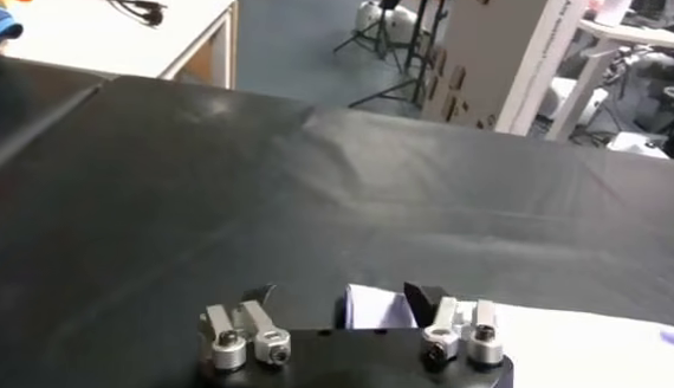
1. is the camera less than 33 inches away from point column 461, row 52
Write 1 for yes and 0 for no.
0
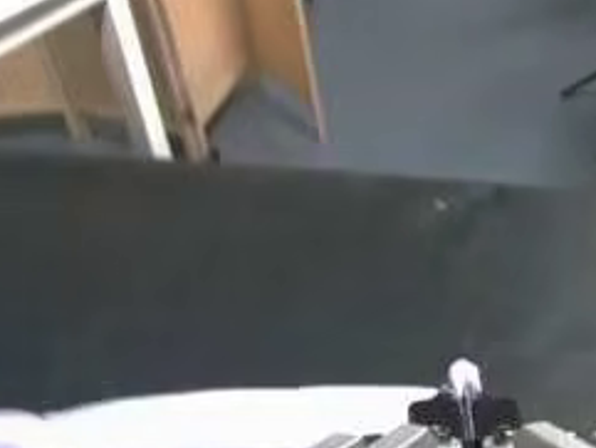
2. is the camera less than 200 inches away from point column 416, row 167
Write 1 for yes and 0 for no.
1
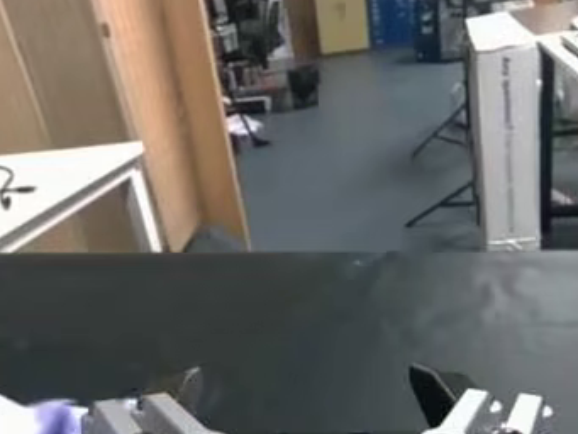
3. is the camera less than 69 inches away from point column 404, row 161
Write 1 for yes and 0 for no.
0
